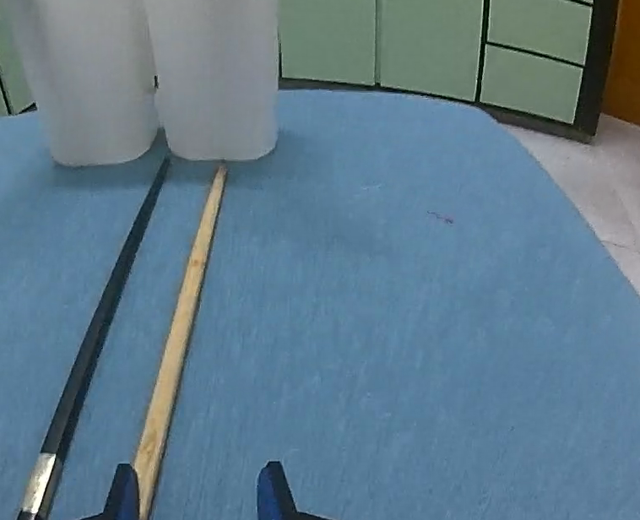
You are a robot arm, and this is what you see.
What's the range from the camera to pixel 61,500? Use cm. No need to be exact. 12 cm
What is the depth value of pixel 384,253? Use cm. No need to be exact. 22 cm
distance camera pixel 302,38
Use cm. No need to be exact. 177 cm
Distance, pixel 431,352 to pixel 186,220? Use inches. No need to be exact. 5 in
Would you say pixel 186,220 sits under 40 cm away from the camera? yes
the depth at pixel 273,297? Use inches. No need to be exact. 8 in
